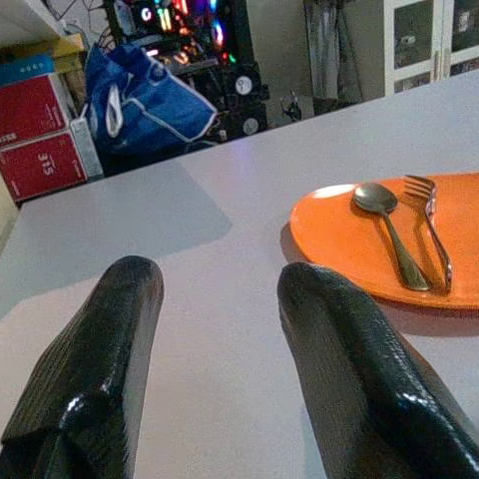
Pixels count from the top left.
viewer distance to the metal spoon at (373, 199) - 41.3 cm
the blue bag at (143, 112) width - 25.3 cm
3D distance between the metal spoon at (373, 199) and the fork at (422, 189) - 4.5 cm
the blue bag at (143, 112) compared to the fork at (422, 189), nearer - The fork
